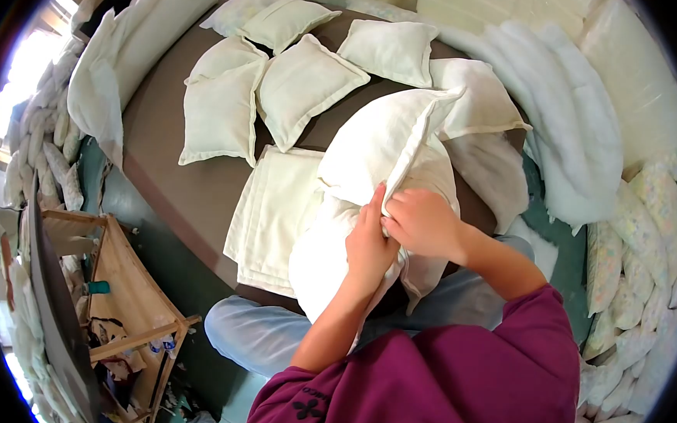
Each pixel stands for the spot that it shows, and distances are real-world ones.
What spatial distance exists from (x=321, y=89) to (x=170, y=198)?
0.622 meters

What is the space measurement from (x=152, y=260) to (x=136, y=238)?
0.646 feet

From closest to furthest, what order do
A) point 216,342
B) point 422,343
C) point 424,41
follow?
point 422,343
point 216,342
point 424,41

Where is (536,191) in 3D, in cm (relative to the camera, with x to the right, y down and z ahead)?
(106.4, -11.6, 94.1)

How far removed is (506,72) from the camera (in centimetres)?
59.5

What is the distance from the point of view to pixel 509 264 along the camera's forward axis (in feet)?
0.863

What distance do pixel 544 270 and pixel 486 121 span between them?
87.2cm

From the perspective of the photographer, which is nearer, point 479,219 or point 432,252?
point 432,252

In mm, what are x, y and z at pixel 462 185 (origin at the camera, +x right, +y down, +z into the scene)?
(358, -77, 614)

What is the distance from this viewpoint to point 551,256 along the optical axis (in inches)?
33.41

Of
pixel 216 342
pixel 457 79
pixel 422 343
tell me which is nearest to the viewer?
pixel 422 343

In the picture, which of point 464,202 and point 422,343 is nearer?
point 422,343

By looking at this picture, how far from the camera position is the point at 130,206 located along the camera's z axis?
3.589ft

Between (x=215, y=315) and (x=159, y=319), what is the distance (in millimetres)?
667

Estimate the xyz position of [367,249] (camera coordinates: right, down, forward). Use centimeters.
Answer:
(4.1, 5.4, 33.8)

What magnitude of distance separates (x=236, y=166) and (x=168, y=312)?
0.771 metres

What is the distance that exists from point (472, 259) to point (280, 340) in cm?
44.2

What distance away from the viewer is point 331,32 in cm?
76.2

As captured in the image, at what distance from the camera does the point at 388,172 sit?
0.374m

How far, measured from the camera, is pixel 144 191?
0.742 m

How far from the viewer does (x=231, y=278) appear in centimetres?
65.4

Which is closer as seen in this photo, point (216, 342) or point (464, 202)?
point (216, 342)

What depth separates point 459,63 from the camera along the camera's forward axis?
534 mm
